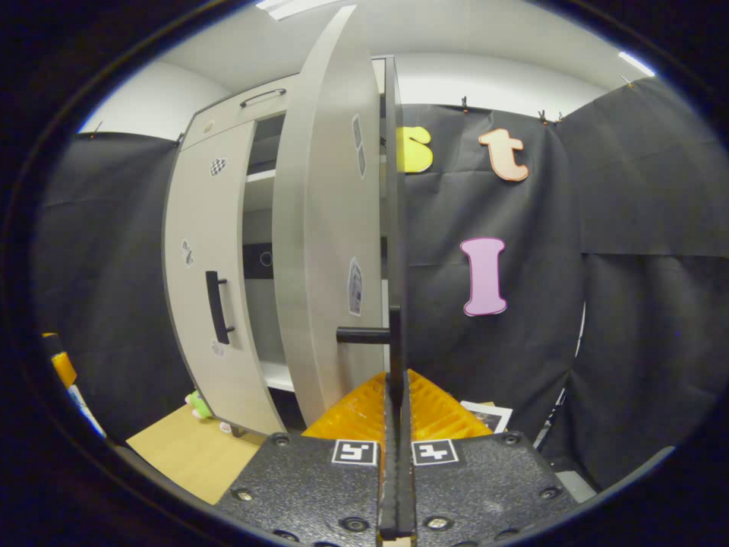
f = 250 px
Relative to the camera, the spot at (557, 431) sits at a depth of 524 millimetres.
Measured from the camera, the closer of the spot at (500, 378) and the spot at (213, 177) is the spot at (213, 177).
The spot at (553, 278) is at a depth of 531 millimetres.
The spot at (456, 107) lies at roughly 558 millimetres from the camera.
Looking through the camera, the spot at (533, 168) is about 519 millimetres away.
